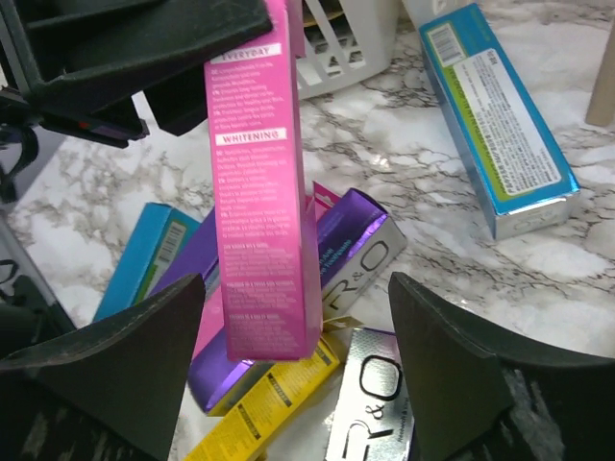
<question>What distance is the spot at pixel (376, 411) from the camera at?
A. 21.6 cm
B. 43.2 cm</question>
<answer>A</answer>
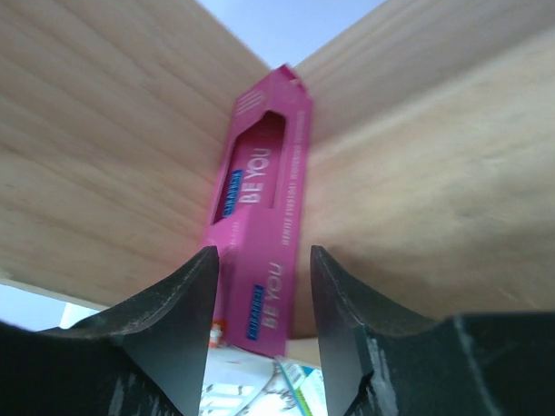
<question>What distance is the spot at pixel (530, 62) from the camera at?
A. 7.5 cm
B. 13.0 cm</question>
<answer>B</answer>
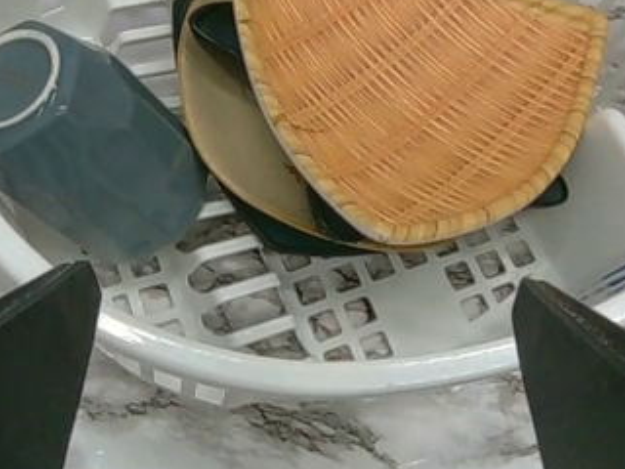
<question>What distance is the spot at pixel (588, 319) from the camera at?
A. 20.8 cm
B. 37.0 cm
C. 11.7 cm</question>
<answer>C</answer>
